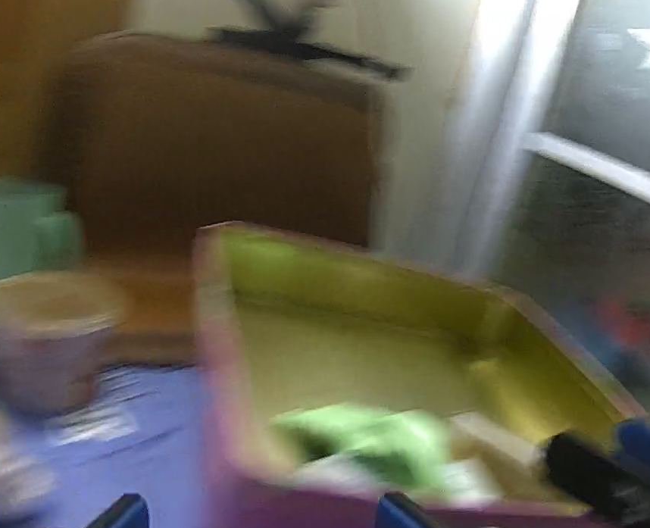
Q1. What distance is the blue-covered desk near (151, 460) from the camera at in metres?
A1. 0.271 m

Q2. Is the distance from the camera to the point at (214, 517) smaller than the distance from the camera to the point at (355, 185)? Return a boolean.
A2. True

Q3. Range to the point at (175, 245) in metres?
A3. 0.514 m

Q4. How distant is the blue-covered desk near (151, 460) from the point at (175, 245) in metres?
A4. 0.275 m

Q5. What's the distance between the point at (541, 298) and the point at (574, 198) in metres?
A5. 0.128 m

